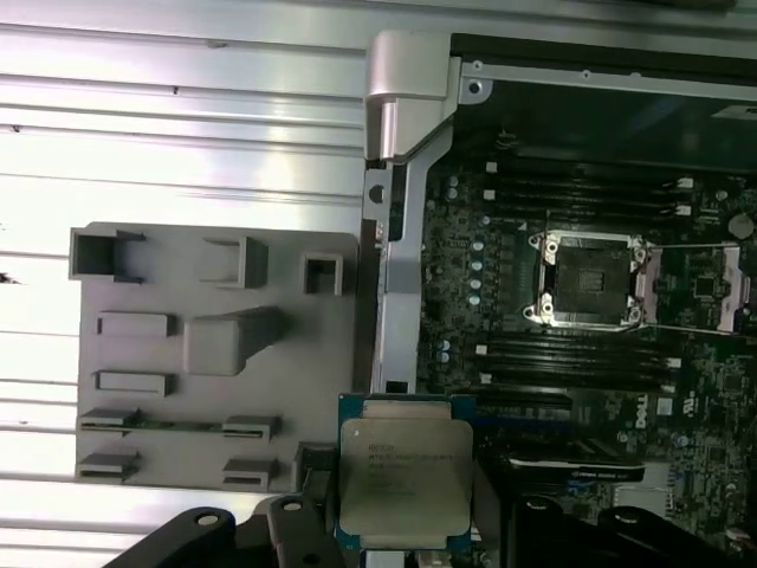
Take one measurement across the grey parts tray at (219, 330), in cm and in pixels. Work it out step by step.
Real size ~ 21.5 cm
Opposite edges: (81, 353), (351, 363)
Size in pixels = sqrt((351 - 81)**2 + (363 - 353)**2) = 270 px
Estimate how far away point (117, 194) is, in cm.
37.3
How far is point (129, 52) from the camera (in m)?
0.371
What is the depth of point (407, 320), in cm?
21.1
